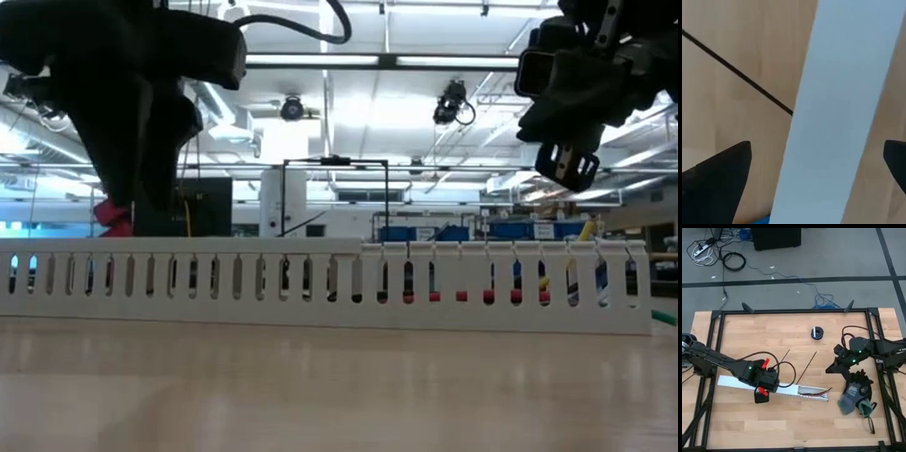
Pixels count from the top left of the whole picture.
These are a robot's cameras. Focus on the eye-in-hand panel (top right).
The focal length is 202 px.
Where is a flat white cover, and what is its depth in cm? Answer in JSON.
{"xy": [841, 112], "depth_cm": 11.1}
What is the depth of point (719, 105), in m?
0.18
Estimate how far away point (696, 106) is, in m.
0.19
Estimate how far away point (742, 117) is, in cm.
18.4
